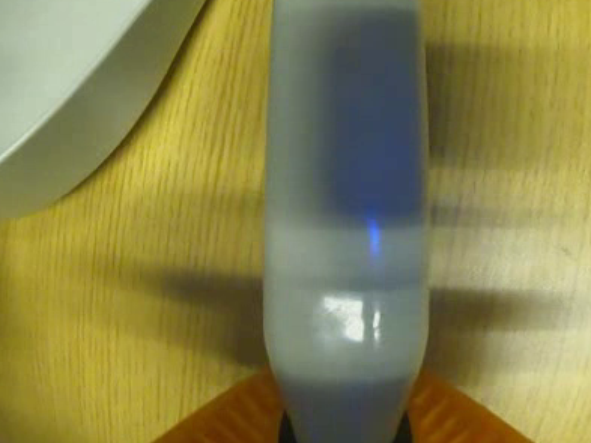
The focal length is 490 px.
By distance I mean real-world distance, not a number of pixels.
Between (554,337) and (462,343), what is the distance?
30 mm

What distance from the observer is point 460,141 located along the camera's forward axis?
13.3 cm

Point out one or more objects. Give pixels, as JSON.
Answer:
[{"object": "broom", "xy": [345, 188]}]

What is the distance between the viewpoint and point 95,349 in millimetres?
165

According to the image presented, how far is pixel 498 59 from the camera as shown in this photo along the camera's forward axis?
0.128 meters

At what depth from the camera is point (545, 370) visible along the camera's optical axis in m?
0.135

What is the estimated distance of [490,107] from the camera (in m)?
0.130

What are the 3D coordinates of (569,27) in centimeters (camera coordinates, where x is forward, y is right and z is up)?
(12.2, 8.6, 6.8)

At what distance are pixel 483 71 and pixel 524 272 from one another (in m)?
0.071

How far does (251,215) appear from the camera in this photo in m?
0.148

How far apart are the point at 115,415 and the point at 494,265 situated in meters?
0.153

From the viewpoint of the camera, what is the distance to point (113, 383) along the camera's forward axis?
165mm

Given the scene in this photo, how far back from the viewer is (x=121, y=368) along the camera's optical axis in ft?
0.536

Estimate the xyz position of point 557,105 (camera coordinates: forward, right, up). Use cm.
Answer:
(12.6, 7.9, 3.8)

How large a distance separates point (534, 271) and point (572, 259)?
0.043 ft
